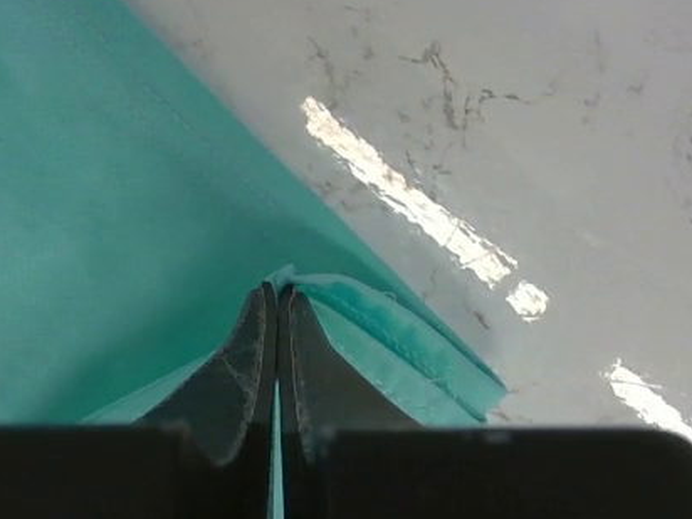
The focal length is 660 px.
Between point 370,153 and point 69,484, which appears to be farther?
point 370,153

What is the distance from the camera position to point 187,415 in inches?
3.18

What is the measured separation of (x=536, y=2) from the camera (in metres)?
0.172

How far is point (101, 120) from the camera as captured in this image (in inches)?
6.41

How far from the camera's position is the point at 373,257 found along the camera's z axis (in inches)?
7.30

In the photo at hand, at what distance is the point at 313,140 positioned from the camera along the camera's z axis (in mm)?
173

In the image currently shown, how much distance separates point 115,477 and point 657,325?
20.3cm

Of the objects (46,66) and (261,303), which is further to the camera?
(46,66)

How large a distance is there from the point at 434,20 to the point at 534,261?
0.074m

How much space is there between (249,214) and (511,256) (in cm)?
7.5

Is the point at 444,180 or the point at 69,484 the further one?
the point at 444,180

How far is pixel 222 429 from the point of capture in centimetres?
7.6

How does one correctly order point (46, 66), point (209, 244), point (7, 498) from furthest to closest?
1. point (209, 244)
2. point (46, 66)
3. point (7, 498)

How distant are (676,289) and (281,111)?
12.8 cm

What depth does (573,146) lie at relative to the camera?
185 millimetres

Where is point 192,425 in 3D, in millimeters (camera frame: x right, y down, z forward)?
(-18, 20, 78)

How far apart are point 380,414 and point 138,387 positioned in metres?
0.124

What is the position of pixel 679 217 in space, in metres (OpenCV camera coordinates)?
(0.096, -0.012, 0.197)

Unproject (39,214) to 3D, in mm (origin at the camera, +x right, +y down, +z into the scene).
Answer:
(-82, -12, 167)

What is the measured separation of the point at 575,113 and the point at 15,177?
151 mm

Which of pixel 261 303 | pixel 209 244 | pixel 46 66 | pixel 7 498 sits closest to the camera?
pixel 7 498

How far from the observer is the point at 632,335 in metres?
0.206

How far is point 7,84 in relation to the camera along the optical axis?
156mm
